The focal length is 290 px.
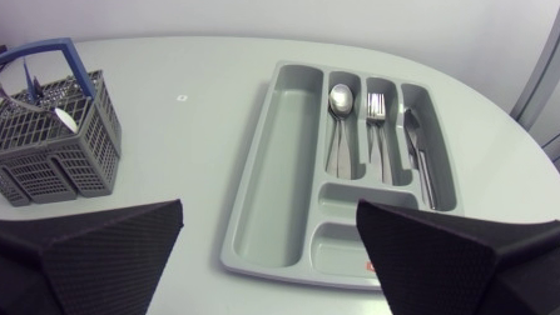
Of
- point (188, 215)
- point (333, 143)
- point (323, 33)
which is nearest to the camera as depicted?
point (188, 215)

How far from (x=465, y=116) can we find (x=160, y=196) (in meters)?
0.583

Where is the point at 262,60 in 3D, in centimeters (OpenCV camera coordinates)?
(-3.8, -21.0, 59.2)

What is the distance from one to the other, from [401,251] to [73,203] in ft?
1.402

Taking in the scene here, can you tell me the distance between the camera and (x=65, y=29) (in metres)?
0.650

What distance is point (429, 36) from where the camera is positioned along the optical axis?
0.628m

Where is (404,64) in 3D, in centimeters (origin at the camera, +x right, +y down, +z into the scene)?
(30.5, -22.3, 62.3)

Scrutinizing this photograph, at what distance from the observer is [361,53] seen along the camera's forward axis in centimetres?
64.0

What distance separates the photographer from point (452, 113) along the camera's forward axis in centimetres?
50.7

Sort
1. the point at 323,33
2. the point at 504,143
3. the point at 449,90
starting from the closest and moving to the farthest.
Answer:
the point at 504,143 → the point at 449,90 → the point at 323,33

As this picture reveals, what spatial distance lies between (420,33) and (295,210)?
0.583 metres

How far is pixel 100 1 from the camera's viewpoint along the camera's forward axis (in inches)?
23.33

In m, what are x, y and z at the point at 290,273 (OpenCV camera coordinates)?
(0.010, 0.117, 0.271)

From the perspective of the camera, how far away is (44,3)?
568 millimetres

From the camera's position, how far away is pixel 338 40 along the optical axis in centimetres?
67.0

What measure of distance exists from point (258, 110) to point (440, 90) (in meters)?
0.412

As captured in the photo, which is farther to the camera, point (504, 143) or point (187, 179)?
point (504, 143)

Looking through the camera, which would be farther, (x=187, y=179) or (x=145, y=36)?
(x=145, y=36)

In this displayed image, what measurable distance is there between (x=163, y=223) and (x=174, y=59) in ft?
1.953

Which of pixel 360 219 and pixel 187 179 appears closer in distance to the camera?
pixel 360 219

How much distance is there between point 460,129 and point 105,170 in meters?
0.612

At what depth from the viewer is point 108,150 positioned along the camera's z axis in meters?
0.356

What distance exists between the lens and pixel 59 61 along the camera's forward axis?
0.599 m
